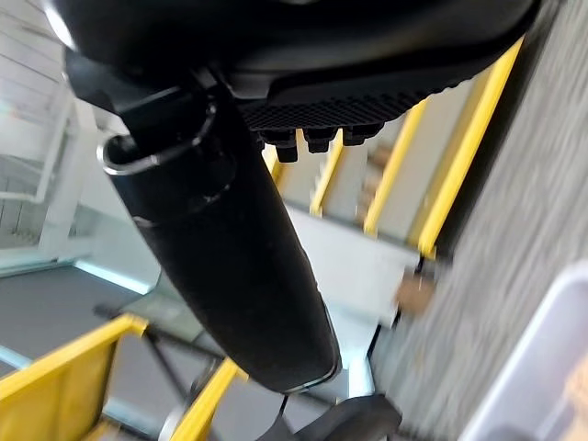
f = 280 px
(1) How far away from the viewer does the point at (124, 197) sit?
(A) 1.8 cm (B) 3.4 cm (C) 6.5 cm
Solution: C
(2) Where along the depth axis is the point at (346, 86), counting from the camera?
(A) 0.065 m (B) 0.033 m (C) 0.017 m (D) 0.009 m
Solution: A
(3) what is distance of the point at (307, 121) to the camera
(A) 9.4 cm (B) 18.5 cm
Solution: A
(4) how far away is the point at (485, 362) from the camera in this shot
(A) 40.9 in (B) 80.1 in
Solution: A
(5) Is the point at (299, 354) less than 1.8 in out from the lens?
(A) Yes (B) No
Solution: B
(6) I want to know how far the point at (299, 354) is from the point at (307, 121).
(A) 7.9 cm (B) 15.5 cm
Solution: A
